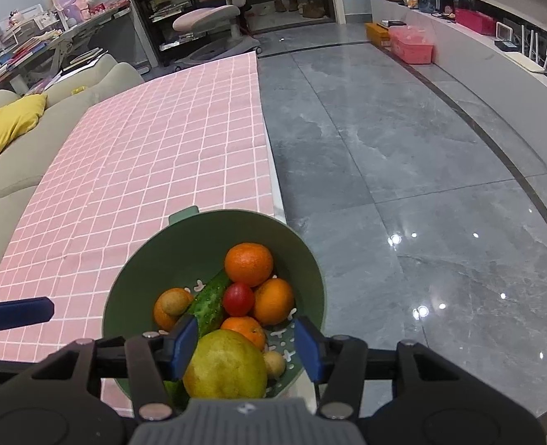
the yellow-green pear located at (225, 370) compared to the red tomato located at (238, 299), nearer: The yellow-green pear
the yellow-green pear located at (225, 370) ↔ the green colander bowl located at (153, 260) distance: 152 millimeters
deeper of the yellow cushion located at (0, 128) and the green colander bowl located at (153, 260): The yellow cushion
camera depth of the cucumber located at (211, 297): 276 millimeters
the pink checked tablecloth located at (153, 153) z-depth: 562 millimeters
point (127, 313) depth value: 265 millimeters
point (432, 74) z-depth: 1471 millimeters
